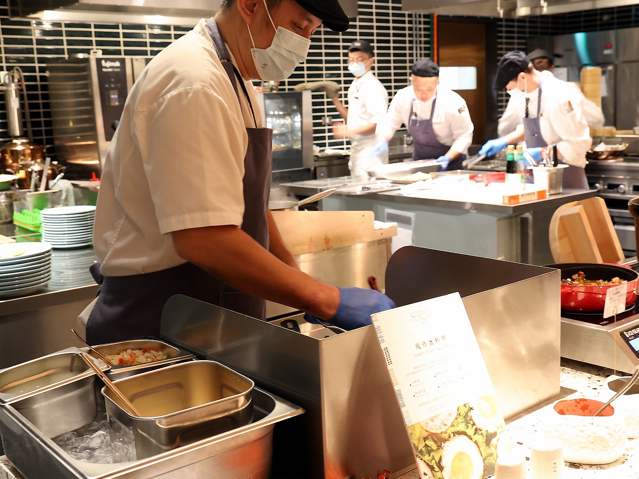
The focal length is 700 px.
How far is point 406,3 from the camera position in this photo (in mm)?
4334

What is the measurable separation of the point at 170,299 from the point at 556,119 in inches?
165

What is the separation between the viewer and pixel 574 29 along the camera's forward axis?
9.44 metres

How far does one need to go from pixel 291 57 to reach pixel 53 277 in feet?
4.97

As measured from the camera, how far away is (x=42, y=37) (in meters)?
5.44

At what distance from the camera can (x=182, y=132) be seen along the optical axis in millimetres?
1291

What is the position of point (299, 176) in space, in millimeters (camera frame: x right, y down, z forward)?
(-179, -566, 6275)

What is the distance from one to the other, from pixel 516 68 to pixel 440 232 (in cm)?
157

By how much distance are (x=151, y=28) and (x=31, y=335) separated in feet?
13.7

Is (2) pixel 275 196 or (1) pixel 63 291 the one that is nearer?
(1) pixel 63 291

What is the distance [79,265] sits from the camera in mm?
2835

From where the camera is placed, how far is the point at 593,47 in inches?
332

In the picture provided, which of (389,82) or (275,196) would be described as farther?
(389,82)

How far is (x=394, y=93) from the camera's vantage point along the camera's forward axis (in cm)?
803

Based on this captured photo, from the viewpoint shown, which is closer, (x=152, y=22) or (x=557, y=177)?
(x=557, y=177)

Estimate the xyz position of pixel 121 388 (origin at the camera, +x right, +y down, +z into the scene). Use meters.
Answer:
(-0.32, 0.24, 1.17)

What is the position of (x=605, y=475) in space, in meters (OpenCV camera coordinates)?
(0.45, 0.37, 1.10)

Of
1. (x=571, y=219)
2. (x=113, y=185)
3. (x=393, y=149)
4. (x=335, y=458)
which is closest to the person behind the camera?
(x=335, y=458)

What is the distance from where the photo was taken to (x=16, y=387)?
1203mm

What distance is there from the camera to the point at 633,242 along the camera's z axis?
4778 millimetres

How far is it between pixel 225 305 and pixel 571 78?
26.9ft

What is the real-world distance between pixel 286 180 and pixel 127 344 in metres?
4.81

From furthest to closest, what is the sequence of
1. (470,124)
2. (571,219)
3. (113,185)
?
(470,124) → (571,219) → (113,185)
